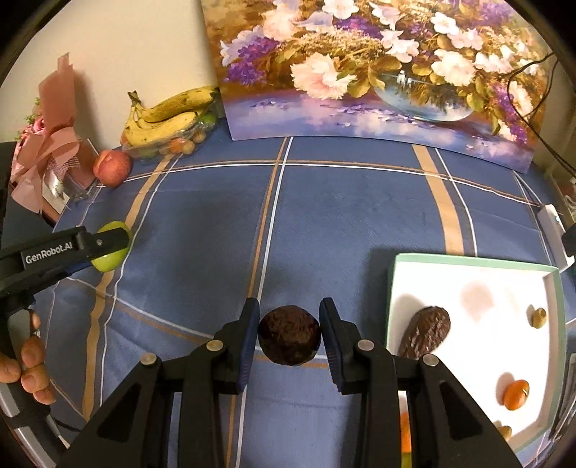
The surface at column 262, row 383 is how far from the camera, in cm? It's roughly 16.6 cm from the lens.
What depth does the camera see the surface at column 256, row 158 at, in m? The depth is 0.297 m.
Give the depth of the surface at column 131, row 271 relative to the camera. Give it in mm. The camera is 237 mm from the surface at column 131, row 271.
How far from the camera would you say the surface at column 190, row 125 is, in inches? Estimated at 11.6 in.
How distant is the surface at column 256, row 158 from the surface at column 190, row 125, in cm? About 13.4 cm apart.
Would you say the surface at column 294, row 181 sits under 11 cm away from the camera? no
